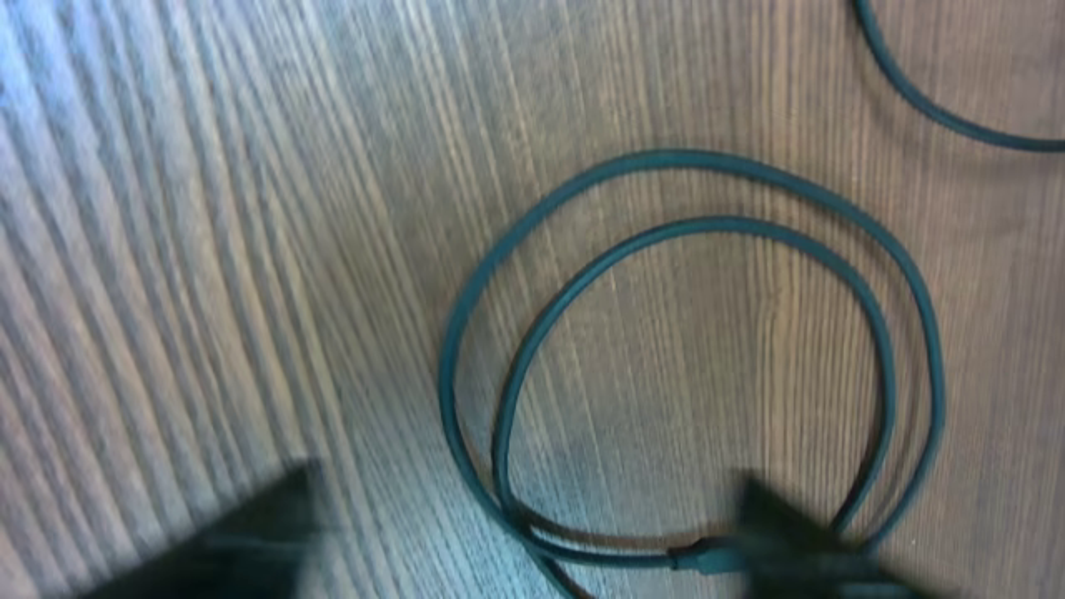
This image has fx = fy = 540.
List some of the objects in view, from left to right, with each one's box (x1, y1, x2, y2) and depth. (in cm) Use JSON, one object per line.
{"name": "black cable", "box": [438, 150, 945, 597], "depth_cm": 18.4}
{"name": "black cable", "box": [854, 0, 1065, 153], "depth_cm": 14.2}

